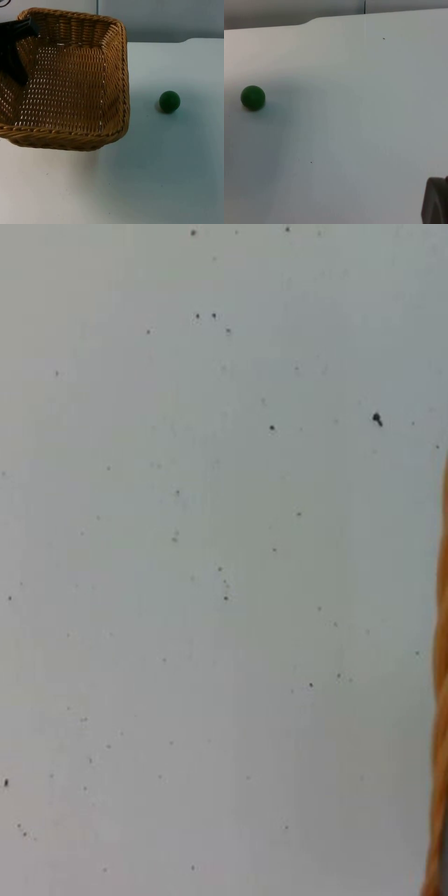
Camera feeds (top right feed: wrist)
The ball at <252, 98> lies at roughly 502 mm from the camera.
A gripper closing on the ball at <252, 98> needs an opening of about 42 mm.
